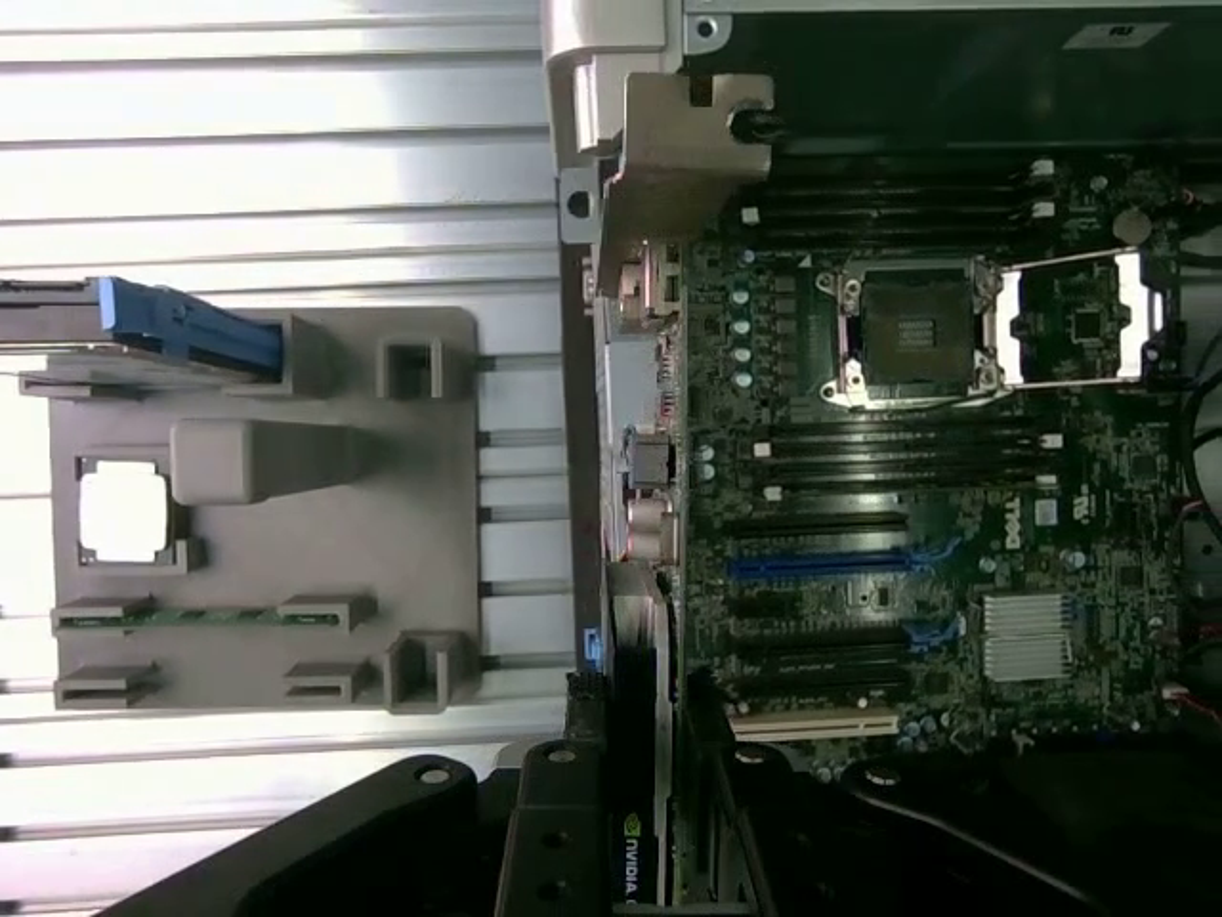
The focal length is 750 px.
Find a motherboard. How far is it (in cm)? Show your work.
Location: (919, 363)
Opposite edges: (914, 164), (925, 749)
Size in the image = √((925 − 914)² + (749 − 164)²) = 585 px
Actual size ≈ 30.1 cm
Distance = focal length × actual size ÷ size in the image = 750 × 30.1 ÷ 585 = 38.6 cm
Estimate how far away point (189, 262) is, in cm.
39.1
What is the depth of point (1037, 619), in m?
0.387
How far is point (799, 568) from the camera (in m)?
0.386
